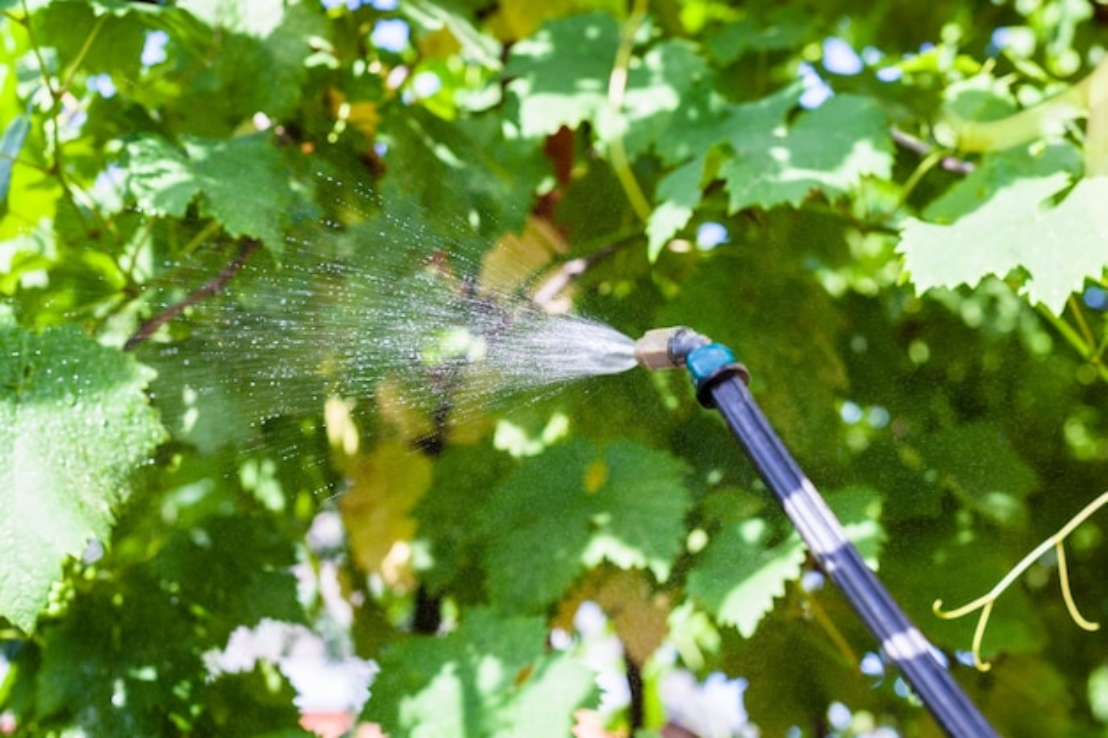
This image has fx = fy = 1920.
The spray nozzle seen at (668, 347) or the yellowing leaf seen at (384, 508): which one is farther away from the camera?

It would be the yellowing leaf.

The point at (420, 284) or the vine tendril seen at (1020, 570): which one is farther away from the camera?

It would be the point at (420, 284).

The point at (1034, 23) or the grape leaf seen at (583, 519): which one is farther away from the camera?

It would be the point at (1034, 23).

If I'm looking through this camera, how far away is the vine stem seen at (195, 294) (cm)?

Roughly 121.8 cm from the viewpoint.

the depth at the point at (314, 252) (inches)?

I'd say 48.8 in.

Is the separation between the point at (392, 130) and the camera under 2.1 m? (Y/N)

Y.

